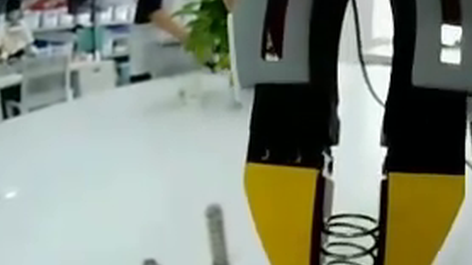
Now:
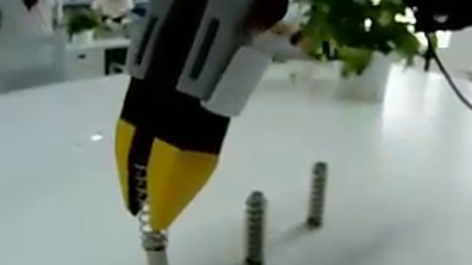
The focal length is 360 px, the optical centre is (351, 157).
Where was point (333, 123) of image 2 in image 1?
[229, 137]
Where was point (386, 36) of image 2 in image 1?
hidden
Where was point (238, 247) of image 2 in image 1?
out of view
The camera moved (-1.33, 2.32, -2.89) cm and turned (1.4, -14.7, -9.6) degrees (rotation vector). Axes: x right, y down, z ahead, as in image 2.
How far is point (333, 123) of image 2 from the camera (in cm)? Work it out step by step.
Same point in image 1: (229, 137)
Lens distortion: too large to triangulate
Depth by eye: about 67.1 cm
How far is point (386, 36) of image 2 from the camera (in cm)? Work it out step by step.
Same point in image 1: hidden, so can't triangulate
Depth by eye: about 83.1 cm
